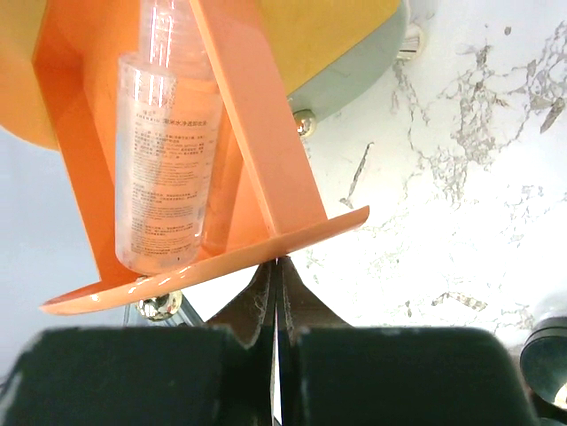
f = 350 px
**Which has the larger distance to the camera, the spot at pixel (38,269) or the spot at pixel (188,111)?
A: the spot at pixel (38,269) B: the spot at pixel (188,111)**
A

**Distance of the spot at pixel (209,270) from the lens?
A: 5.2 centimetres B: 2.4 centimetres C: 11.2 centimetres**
C

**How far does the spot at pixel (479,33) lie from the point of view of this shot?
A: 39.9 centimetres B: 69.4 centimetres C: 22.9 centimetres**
C

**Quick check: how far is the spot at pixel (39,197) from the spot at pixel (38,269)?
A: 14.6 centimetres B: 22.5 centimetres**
A

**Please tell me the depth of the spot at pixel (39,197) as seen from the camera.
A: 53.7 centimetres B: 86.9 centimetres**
A

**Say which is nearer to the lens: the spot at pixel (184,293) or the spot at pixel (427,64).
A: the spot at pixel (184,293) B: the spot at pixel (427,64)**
B

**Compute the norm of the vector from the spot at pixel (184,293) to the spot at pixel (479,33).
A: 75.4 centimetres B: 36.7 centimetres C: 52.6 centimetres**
C

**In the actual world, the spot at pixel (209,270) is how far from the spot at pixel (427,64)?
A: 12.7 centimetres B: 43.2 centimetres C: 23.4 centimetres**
C

